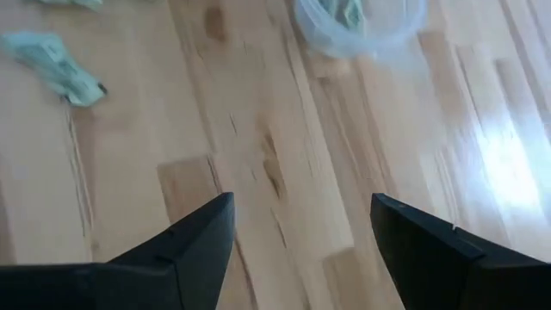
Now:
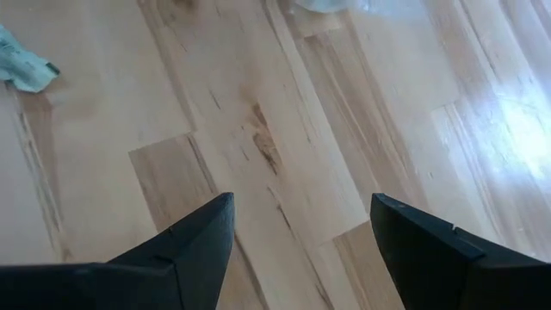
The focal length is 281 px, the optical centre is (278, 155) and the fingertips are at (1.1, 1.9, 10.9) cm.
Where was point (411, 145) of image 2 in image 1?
[400, 184]
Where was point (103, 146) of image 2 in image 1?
[135, 159]
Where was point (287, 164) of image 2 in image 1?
[289, 188]
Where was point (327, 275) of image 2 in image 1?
[313, 291]
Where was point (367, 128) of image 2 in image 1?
[362, 165]
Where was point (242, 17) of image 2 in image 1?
[265, 54]
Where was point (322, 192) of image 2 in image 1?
[316, 216]
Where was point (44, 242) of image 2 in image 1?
[78, 238]
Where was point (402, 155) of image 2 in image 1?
[390, 192]
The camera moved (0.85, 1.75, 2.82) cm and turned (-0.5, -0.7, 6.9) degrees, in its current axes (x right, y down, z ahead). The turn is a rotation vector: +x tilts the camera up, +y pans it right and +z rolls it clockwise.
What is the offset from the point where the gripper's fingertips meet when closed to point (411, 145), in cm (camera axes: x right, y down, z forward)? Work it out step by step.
Same point in image 1: (400, 184)
Lens distortion: small
With the camera's turn undone = (400, 184) rotated by (0.5, 0.7, -6.9) degrees = (406, 167)
Disparity in y = 167 - 145 = 22 px
Pixels from centre = 167 - 155 = 12 px
Depth = (focal length * move down - pixels from centre * move ahead) / disparity = (281 * 1.75 - 12 * 2.82) / 22 = (491.75 - 33.84) / 22 = 457.91 / 22 = 20.8 cm
Right of the camera: about 10.0 cm
Down from the camera: about -0.7 cm
Offset = (right, down, depth) - fingertips = (10.0, -0.7, 20.8) - (1.1, 1.9, 10.9) = (8.9, -2.6, 9.9) cm
Between the fingers? no
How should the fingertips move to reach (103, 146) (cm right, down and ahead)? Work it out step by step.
Same point in image 1: (135, 159)
Lens distortion: small
With the camera's turn undone = (135, 159) rotated by (0.5, 0.7, -6.9) degrees = (141, 173)
Disparity in x = 141 - 103 = 38 px
Pixels from centre = 141 - 278 = -137 px
Depth = (focal length * move right - pixels from centre * move ahead) / disparity = (281 * 0.85 - (-137) * 2.82) / 38 = (238.85 - (-386.34)) / 38 = 625.19 / 38 = 16.5 cm
Right of the camera = (x - centre x) * depth / focal length = (103 - 278) * 16.5 / 281 = -10.3 cm
Down from the camera = (y - centre y) * depth / focal length = (146 - 155) * 16.5 / 281 = -0.5 cm
Offset = (right, down, depth) - fingertips = (-10.3, -0.5, 16.5) - (1.1, 1.9, 10.9) = (-11.4, -2.4, 5.6) cm
Between the fingers? no
